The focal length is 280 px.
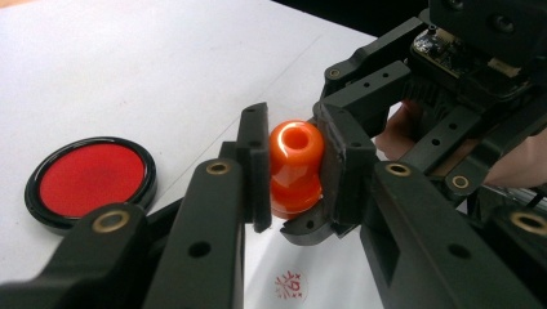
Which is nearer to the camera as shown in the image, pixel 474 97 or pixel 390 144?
pixel 474 97

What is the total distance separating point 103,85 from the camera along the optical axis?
244mm

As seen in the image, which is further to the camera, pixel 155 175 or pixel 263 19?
pixel 263 19

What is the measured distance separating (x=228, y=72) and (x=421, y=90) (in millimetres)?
203

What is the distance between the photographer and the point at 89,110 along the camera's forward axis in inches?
8.71

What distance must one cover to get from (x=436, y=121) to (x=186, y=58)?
248mm

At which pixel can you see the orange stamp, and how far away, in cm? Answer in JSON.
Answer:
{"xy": [294, 169], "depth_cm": 9.5}

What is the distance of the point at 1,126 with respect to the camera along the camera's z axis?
19.6 centimetres

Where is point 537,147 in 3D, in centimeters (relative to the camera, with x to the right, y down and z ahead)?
(12.4, -0.3, 13.1)

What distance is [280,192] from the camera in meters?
0.102

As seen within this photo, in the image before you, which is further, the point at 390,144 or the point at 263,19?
the point at 263,19

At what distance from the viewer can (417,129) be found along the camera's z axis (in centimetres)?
16.6

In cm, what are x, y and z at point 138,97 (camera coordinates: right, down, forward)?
(-11.7, -5.0, 24.1)

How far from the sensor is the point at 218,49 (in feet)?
1.045

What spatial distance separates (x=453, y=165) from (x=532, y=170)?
0.197ft

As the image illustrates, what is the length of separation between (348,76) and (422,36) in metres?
0.037

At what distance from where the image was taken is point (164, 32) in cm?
32.4

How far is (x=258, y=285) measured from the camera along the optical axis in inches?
6.07
